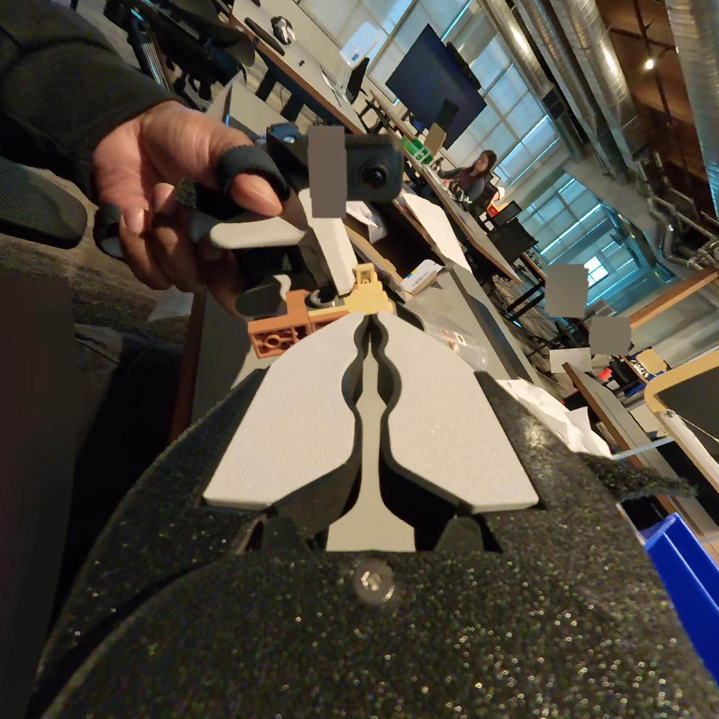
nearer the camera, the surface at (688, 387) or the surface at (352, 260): the surface at (352, 260)
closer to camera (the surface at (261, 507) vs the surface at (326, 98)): the surface at (261, 507)
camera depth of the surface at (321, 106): 166.7 cm
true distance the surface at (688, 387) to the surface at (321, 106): 185.3 cm
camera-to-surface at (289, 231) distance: 15.8 cm
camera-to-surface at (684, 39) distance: 241.2 cm
